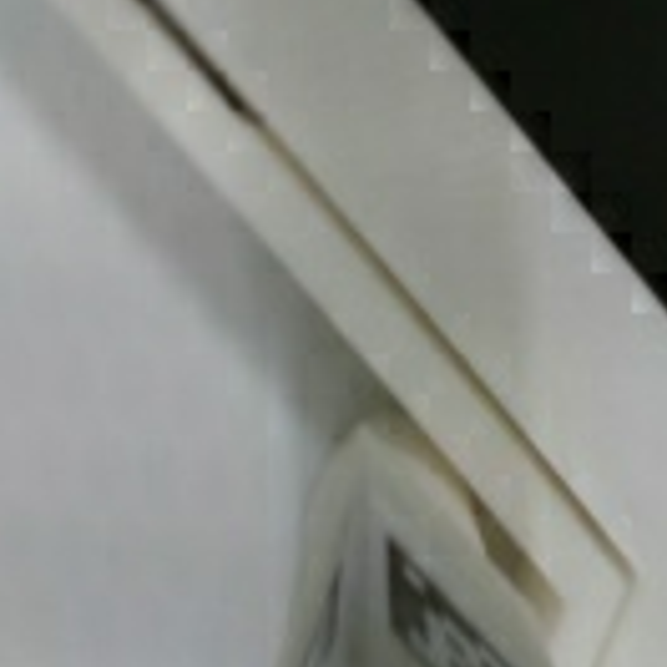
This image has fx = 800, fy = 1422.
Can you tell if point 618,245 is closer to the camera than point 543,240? no
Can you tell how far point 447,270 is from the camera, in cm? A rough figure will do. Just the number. 12
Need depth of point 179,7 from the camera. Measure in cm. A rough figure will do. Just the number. 12
